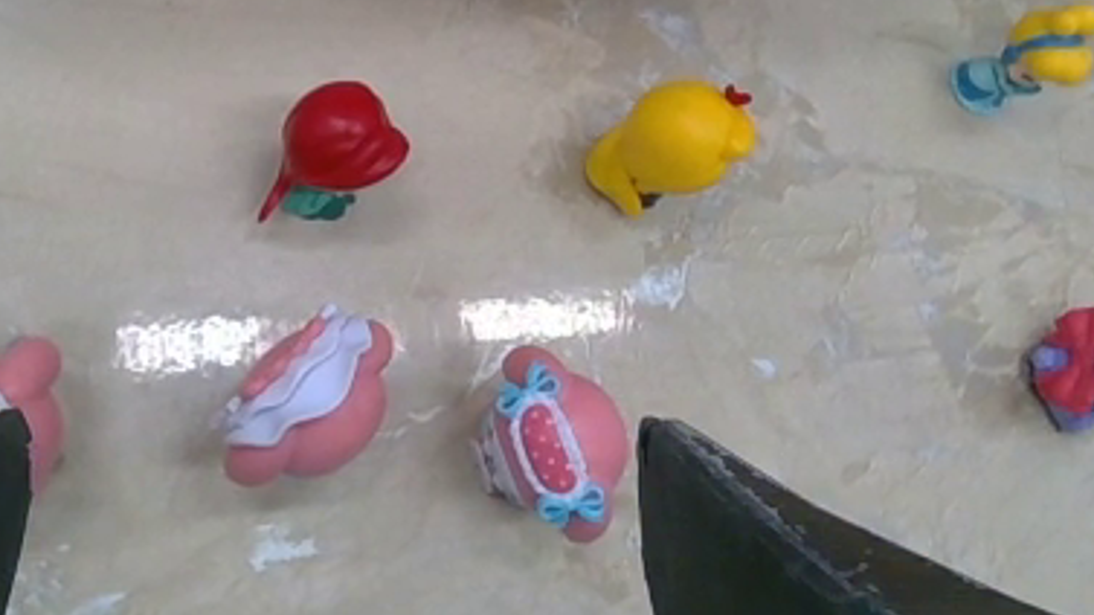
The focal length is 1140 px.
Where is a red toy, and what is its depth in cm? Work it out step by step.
Location: (343, 146)
Opposite edges: (288, 120), (352, 199)
Apparent size = √((352 − 288)² + (199 − 120)²) = 102 px
Real size ≈ 3.0 cm
Distance from the camera = focal length × real size ÷ apparent size = 1140 × 3.0 ÷ 102 = 33.5 cm
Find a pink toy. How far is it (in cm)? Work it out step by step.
Location: (549, 442)
Opposite edges: (495, 407), (617, 480)
Apparent size = √((617 − 495)² + (480 − 407)²) = 142 px
Real size ≈ 4.0 cm
Distance from the camera = focal length × real size ÷ apparent size = 1140 × 4.0 ÷ 142 = 32.1 cm
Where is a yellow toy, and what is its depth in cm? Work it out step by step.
Location: (677, 140)
Opposite edges: (615, 205), (732, 88)
Apparent size = √((732 − 615)² + (205 − 88)²) = 165 px
Real size ≈ 5.5 cm
Distance from the camera = focal length × real size ÷ apparent size = 1140 × 5.5 ÷ 165 = 38.0 cm
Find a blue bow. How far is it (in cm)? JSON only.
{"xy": [541, 384], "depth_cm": 32.3}
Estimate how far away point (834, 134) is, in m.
0.435
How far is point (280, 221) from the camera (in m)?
0.368
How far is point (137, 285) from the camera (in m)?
0.351
